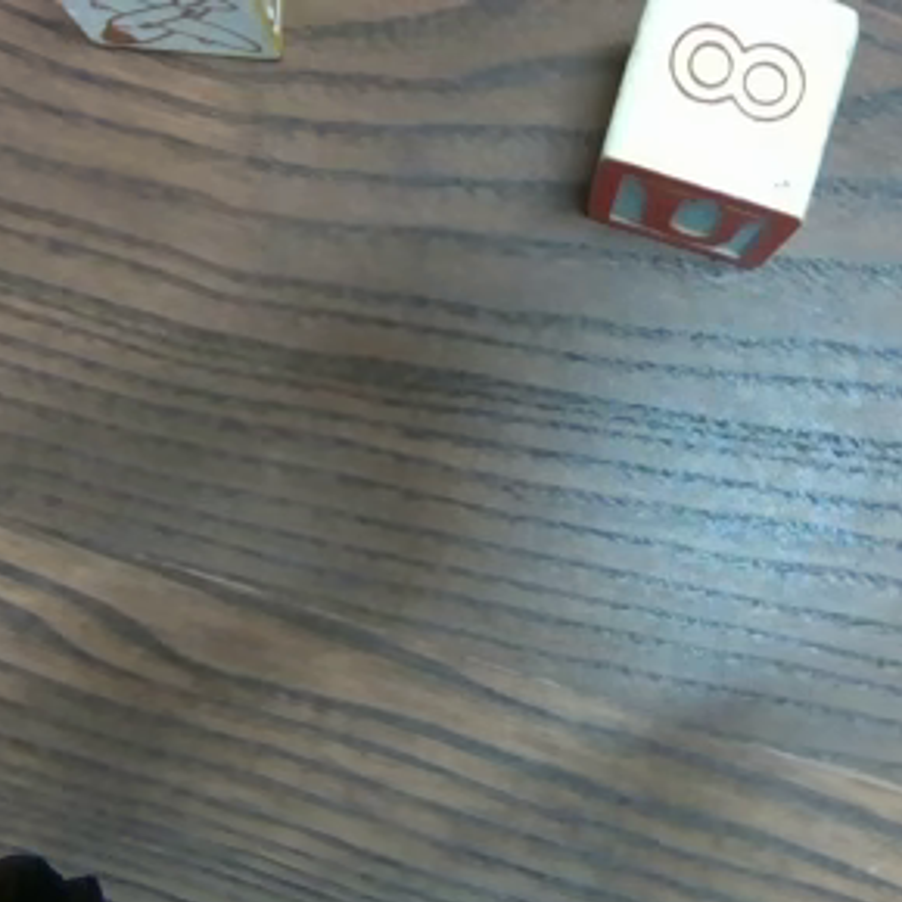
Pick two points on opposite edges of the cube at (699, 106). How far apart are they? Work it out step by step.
Real size ≈ 3.0 cm
Edge pixels: (624, 84), (827, 145)
Size in the image = sqrt((827 - 624)^2 + (145 - 84)^2) = 212 px
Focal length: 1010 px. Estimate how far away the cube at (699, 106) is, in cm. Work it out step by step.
Distance from the camera = focal length * real size / size in the image = 1010 * 3.0 / 212 = 14.3 cm
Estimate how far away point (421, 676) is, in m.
0.171
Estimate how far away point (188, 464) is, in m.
0.168
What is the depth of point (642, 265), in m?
0.172
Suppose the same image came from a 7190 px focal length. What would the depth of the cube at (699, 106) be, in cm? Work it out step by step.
Distance from the camera = focal length * real size / size in the image = 7190 * 3.0 / 212 = 101.7 cm
